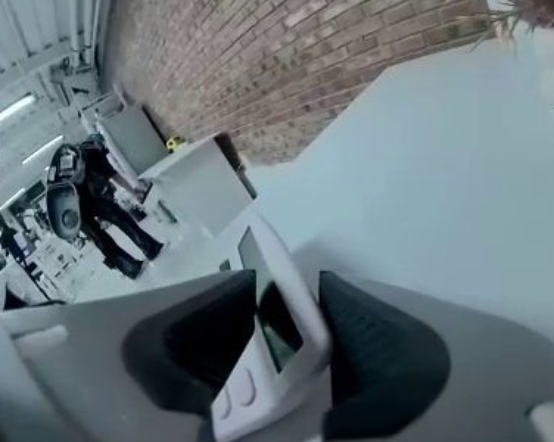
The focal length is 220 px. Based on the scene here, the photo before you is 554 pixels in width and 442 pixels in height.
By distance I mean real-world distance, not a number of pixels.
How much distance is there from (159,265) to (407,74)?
235.2cm

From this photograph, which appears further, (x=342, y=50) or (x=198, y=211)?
(x=198, y=211)

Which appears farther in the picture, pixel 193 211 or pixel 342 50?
pixel 193 211

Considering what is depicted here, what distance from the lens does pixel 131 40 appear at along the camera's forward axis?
1531 mm

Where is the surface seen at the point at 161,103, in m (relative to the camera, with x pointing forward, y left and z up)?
(2.053, 1.295, 1.215)

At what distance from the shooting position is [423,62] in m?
0.44

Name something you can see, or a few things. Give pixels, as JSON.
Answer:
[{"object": "calculator", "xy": [270, 335]}]

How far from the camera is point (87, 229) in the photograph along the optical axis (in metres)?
1.73

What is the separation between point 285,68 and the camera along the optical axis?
0.94 m

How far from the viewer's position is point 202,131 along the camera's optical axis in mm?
1909

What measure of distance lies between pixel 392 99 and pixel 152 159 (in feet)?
9.46

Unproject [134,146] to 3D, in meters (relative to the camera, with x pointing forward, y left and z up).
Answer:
(2.371, 1.761, 0.829)

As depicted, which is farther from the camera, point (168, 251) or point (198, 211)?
point (168, 251)

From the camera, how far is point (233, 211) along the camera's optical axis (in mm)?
1851

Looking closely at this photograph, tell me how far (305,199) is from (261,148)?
140.0 cm

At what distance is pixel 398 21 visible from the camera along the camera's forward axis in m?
0.51

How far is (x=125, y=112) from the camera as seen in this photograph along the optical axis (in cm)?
222.5

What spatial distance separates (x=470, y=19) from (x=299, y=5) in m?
0.67
